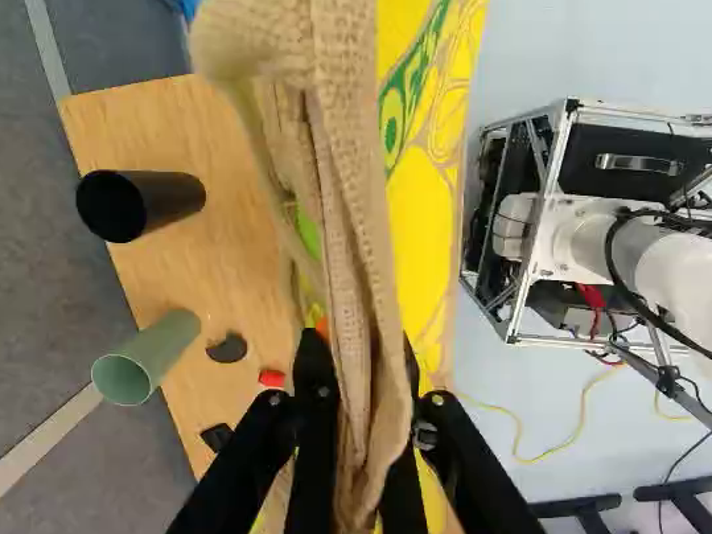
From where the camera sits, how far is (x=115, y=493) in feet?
1.89

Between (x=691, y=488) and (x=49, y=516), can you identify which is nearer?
(x=49, y=516)

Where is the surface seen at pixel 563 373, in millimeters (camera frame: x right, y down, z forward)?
(949, 484, 1441)

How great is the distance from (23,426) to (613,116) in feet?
3.82

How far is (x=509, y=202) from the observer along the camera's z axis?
0.81 metres

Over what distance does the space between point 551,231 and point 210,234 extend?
2.272 feet

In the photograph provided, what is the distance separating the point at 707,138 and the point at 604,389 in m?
1.23

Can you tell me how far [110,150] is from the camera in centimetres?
52.0

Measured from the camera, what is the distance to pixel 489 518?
8.7 centimetres

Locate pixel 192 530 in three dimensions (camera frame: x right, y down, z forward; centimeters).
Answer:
(-4.3, 7.0, 8.3)

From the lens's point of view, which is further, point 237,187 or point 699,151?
point 699,151

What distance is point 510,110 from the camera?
1.08 metres

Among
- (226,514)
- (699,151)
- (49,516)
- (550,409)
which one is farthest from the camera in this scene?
(550,409)

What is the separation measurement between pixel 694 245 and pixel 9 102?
1.04 meters

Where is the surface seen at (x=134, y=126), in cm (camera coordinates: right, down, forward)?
(-35.9, -22.9, 50.8)

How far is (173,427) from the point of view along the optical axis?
74.5cm

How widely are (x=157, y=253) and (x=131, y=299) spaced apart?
116 millimetres

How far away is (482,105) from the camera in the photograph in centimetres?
108.3

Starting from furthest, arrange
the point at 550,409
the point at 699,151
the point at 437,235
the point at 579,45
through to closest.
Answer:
the point at 550,409 > the point at 579,45 > the point at 699,151 > the point at 437,235

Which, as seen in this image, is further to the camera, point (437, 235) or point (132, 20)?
point (132, 20)

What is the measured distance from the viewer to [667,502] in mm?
1662

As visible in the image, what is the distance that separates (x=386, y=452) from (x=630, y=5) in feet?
5.01

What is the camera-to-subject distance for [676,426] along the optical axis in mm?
1522
